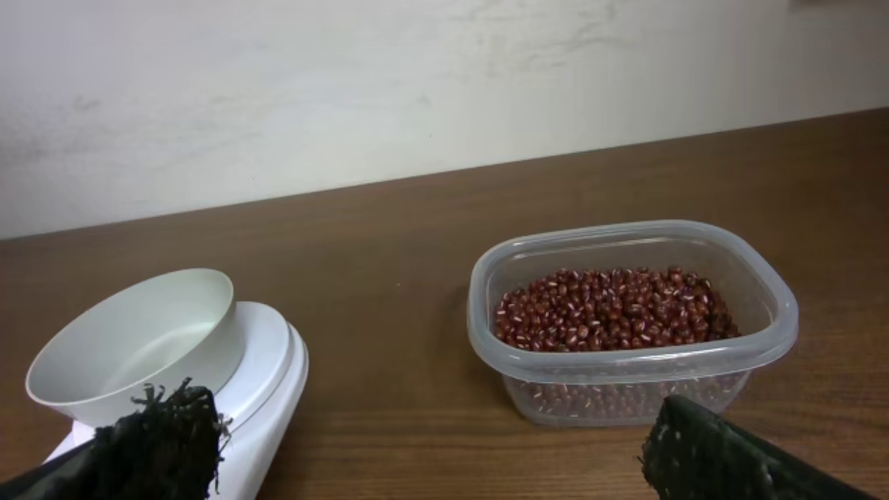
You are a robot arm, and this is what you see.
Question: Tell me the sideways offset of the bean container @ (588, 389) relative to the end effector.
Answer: It's 2.9 inches to the right.

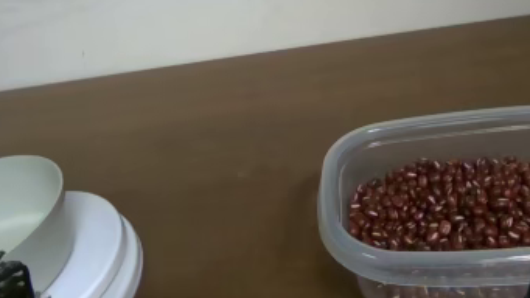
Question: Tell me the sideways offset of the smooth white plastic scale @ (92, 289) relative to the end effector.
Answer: It's 4.3 inches to the left.

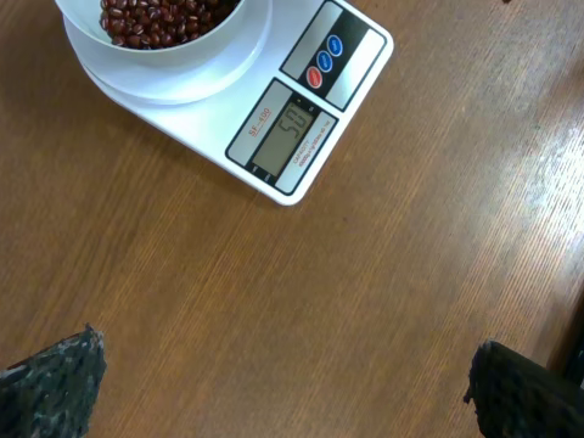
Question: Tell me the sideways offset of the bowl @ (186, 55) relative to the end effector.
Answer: It's 2.4 inches to the left.

